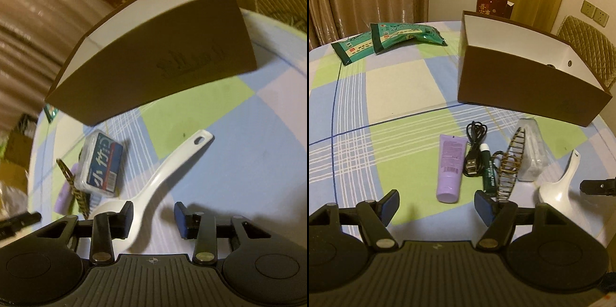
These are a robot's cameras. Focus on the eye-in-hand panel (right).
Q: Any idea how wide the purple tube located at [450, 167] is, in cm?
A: approx. 3.2cm
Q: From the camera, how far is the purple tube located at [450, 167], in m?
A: approx. 0.222m
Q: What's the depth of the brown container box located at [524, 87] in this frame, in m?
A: approx. 0.269m
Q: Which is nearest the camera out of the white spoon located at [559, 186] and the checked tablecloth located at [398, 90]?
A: the white spoon
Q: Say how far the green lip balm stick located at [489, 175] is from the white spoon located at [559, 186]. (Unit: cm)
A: approx. 12.0cm
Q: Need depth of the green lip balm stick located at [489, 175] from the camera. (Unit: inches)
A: approx. 9.3in
